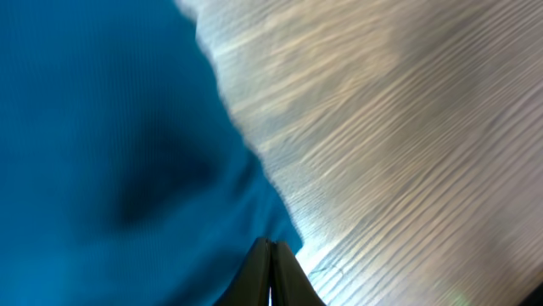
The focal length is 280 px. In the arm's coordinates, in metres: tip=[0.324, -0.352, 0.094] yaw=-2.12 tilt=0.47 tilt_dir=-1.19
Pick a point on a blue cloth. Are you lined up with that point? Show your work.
Blue cloth: at (140, 200)
Spot straight below the gripper: (230, 192)
Gap right in the image ≈ -0.056 m
Gap up in the image ≈ -0.003 m
Image right, in the arm's axes = (cos(yaw), sin(yaw)) = (cos(-2.12), sin(-2.12)) = (-0.522, -0.853)
Image up, in the arm's axes = (-sin(yaw), cos(yaw)) = (0.853, -0.522)
Move = gap right × image right + gap up × image up = -0.056 × (-0.522, -0.853) + (-0.003) × (0.853, -0.522) = (0.027, 0.049) m
New position = tip + move = (0.324, -0.352) + (0.027, 0.049) = (0.351, -0.303) m
Length of the move = √(0.027² + 0.049²) = 0.056 m
Lined up (within 0.02 m)? 0.056 ≥ 0.02, so no
